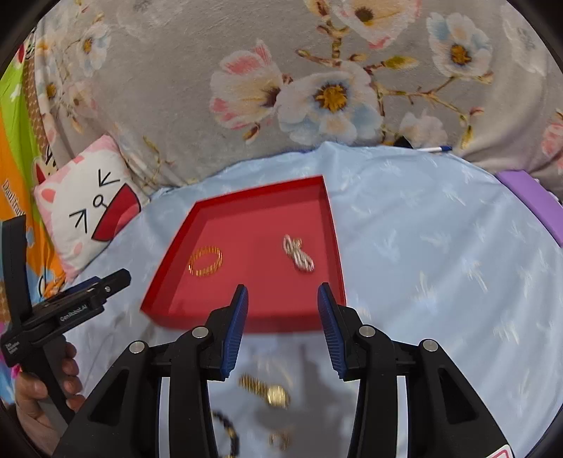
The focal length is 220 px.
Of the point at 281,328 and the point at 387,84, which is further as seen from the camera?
the point at 387,84

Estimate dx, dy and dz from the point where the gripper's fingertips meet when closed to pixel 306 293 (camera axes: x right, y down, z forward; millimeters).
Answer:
(26, 28, 117)

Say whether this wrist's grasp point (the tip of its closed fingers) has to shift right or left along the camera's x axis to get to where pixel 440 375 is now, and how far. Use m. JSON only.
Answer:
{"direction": "right", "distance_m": 0.054}

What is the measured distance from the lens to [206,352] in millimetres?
67

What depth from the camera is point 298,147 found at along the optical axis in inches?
18.85

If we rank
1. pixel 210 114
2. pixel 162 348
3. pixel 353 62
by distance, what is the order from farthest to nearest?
pixel 210 114 > pixel 353 62 > pixel 162 348

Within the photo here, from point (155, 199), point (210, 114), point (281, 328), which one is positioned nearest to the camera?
point (281, 328)

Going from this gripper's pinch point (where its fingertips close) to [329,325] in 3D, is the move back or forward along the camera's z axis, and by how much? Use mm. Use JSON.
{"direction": "back", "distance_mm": 41}

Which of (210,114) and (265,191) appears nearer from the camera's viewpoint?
(265,191)

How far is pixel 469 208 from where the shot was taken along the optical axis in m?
0.268

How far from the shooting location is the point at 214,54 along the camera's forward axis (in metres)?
0.301

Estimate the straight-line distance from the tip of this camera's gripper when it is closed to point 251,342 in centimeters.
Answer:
12.0

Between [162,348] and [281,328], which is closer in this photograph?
[162,348]

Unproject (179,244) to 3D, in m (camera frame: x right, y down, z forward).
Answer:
(-0.166, 0.011, 0.321)

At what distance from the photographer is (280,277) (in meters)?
0.272

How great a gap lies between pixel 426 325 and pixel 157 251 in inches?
17.96

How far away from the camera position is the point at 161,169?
55.0 centimetres

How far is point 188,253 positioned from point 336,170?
30.3cm

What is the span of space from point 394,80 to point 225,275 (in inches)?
18.37

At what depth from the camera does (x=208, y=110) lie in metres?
0.411

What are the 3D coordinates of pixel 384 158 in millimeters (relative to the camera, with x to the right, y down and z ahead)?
(200, -156, 378)

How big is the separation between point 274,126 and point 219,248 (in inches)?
11.59

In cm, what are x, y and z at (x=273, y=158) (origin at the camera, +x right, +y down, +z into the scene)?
(-2.2, -18.7, 49.5)

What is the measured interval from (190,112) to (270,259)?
0.391m

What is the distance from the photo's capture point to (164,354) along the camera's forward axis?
0.066 metres

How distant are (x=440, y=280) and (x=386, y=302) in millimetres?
75

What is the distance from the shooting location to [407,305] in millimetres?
197
